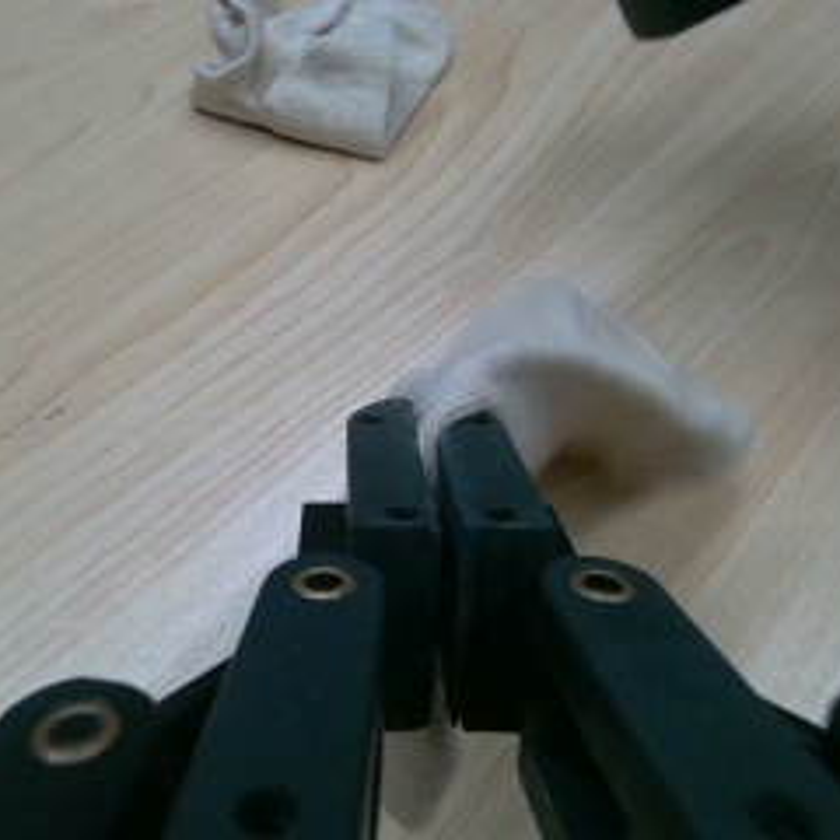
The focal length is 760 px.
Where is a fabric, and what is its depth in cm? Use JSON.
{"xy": [323, 75], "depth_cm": 26.7}
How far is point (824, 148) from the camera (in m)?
0.260
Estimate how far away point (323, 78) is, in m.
0.267
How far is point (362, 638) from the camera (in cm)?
6.4
